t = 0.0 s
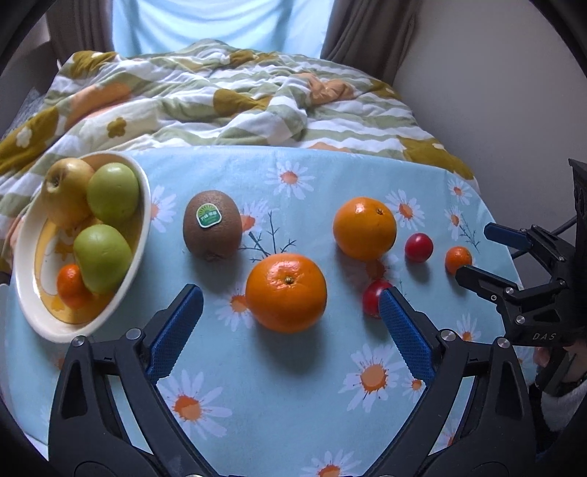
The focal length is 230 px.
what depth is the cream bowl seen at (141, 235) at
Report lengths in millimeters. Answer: 143
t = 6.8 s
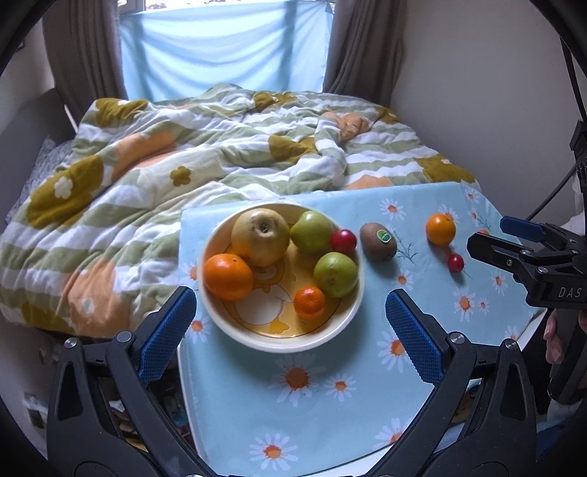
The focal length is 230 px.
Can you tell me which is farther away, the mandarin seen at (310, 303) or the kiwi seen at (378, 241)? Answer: kiwi
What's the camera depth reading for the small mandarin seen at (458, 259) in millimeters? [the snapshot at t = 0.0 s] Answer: 201
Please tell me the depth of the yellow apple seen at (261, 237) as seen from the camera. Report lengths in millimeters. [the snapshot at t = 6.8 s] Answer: 247
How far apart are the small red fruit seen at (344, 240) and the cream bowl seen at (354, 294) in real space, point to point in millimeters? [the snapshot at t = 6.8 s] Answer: 65
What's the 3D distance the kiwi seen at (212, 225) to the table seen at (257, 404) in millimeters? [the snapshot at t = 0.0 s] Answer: 142
